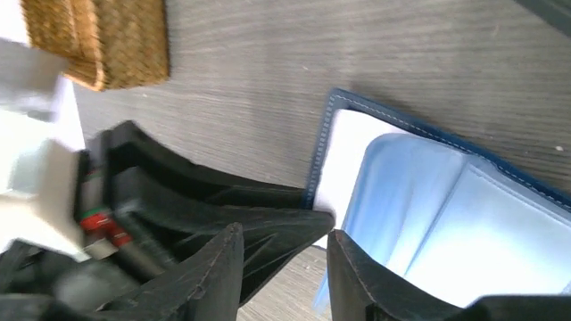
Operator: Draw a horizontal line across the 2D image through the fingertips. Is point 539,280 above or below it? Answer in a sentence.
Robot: In the 2D image, point 539,280 is below the fingertips.
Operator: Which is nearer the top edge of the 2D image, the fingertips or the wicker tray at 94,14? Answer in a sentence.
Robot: The wicker tray at 94,14 is nearer the top of the 2D image than the fingertips.
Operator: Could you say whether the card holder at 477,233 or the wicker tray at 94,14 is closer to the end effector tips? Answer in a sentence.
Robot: The jaws are nearer to one of the card holder at 477,233 and the wicker tray, namely the card holder.
